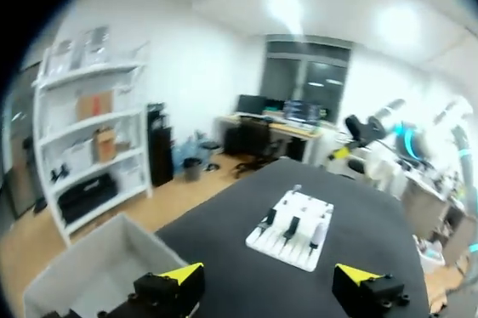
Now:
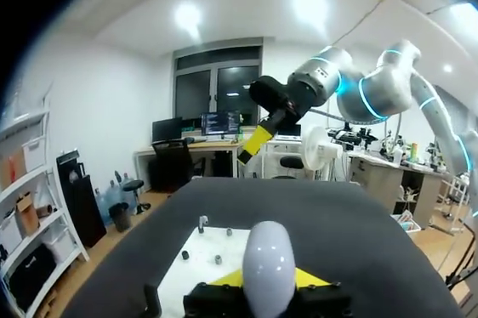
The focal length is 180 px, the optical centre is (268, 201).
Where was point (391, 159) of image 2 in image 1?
[440, 191]
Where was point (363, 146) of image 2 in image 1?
[420, 171]
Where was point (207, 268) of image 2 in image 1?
[297, 211]
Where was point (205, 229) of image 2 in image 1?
[296, 192]
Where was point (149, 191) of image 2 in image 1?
[221, 154]
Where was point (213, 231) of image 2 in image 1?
[301, 195]
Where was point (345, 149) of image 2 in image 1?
[405, 169]
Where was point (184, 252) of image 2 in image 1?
[285, 200]
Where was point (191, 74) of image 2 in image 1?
[281, 59]
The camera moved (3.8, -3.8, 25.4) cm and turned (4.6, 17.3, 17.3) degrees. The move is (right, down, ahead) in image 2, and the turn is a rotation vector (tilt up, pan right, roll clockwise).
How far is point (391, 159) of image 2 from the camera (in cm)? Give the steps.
Same point in image 1: (440, 191)
Lens distortion: too large to triangulate
Depth ≈ 138.0 cm
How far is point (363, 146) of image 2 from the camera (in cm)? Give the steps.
Same point in image 1: (420, 171)
Lens distortion: too large to triangulate
Depth ≈ 160.7 cm
